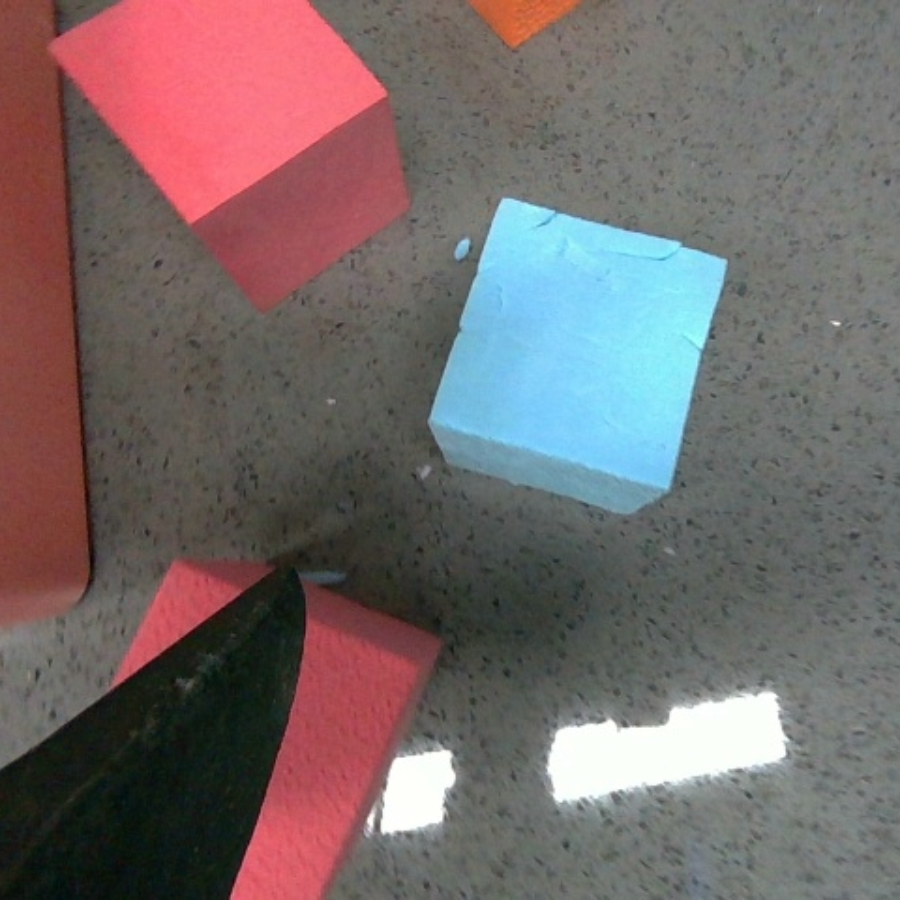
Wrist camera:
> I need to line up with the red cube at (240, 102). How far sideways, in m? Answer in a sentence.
To line the gripper up with the red cube at (240, 102), it needs to move 0.084 m left.
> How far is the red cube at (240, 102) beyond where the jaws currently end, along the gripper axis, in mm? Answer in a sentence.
The remaining forward travel before the fingers are even with the red cube at (240, 102) is 124 mm.
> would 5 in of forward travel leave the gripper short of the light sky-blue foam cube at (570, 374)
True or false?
False.
